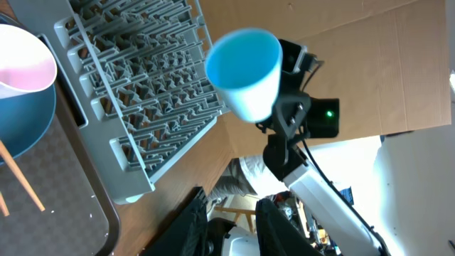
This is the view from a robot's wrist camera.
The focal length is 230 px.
Input: Check whether the end effector's approach axis comes within 29 millimeters of the light blue cup at <245, 54>.
Output: no
Input: quick check: the blue plate at <27, 110> left or right of the tool tip
Output: The lateral correction needed for the blue plate at <27, 110> is to the left.
